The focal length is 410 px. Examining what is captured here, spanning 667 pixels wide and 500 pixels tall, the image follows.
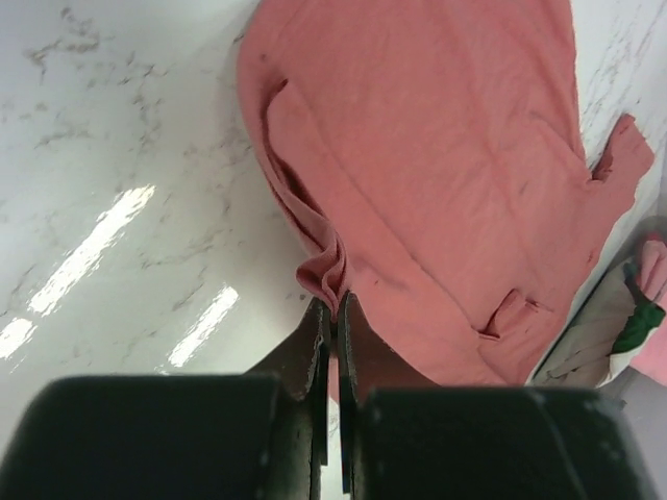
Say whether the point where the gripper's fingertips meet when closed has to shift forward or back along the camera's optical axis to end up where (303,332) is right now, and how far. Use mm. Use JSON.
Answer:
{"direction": "back", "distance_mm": 46}

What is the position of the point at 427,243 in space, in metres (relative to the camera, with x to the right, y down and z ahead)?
(0.071, -0.007, 0.330)

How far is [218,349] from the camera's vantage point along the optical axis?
0.247m

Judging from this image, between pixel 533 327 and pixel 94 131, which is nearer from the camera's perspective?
pixel 94 131

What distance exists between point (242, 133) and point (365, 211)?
4.01 inches

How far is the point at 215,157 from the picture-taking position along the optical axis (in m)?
0.197

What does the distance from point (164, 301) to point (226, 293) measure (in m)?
0.035

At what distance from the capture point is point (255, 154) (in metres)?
0.209

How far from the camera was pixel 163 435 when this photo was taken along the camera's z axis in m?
0.031

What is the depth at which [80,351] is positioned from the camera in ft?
0.640

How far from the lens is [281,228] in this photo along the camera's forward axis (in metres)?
0.239

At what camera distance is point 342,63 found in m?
0.217

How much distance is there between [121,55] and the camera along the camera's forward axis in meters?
0.157

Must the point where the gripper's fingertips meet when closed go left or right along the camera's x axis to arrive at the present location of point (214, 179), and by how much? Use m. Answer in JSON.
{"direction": "left", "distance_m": 0.060}

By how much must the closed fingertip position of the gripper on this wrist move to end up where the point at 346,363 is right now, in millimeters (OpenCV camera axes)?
(3, 5, -64)

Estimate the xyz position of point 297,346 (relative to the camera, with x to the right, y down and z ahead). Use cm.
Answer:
(-1.0, 2.2, 9.4)

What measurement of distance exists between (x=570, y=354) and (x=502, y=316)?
296mm

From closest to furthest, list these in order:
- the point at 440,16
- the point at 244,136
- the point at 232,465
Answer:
1. the point at 232,465
2. the point at 244,136
3. the point at 440,16

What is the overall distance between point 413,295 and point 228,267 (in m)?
0.173

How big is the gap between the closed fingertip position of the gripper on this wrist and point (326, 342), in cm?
4.8

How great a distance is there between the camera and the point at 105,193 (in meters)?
0.174

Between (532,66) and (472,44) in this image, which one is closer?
(472,44)

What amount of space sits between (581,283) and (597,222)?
113mm

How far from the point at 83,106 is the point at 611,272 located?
2.611 feet

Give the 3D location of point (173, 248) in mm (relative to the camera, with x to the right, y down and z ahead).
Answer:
(-83, -2, 203)

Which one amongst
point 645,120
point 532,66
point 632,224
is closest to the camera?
point 532,66

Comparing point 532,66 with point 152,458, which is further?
point 532,66
